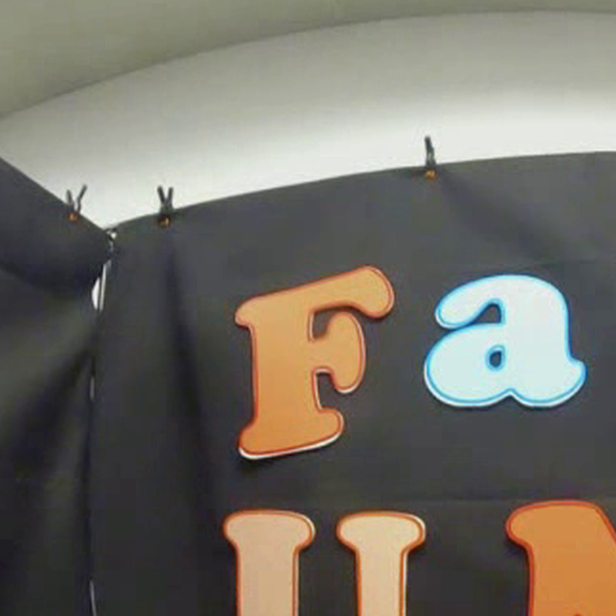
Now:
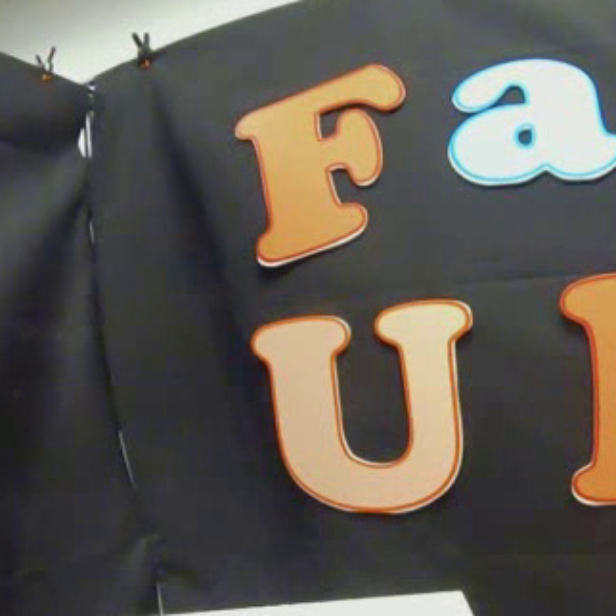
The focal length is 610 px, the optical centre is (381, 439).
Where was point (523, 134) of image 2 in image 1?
[494, 356]
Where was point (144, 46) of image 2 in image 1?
[166, 202]
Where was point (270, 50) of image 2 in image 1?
[278, 231]
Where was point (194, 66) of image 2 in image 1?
[207, 234]
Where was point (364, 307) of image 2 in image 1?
[329, 509]
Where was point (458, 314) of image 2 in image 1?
[413, 528]
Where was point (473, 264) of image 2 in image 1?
[432, 481]
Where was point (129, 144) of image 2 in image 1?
[138, 304]
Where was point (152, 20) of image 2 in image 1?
[177, 169]
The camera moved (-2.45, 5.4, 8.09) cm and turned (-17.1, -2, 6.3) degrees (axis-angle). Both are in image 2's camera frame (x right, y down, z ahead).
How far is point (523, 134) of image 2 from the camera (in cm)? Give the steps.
Same point in image 1: (494, 356)
Lens distortion: too large to triangulate
Depth by eye ≈ 71.2 cm
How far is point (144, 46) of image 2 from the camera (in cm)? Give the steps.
Same point in image 1: (166, 202)
Lens distortion: too large to triangulate
Depth by eye ≈ 96.6 cm
